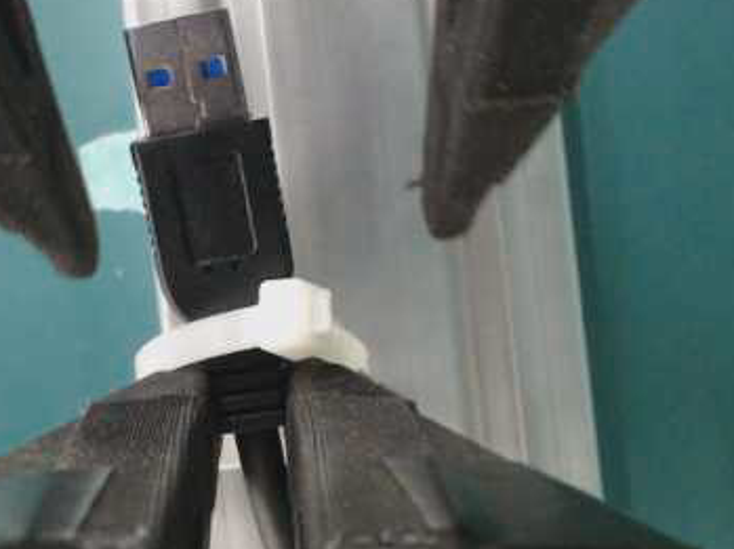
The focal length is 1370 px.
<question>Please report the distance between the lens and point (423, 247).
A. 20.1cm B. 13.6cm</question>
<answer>A.</answer>
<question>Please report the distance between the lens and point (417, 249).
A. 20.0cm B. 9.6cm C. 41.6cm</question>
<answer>A.</answer>
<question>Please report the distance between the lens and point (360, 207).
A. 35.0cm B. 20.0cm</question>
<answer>B.</answer>
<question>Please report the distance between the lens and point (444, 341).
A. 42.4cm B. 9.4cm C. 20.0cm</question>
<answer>C.</answer>
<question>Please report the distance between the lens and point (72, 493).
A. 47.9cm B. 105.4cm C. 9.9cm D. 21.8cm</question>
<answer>C.</answer>
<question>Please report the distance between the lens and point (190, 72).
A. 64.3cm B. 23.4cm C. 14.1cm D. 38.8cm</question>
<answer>C.</answer>
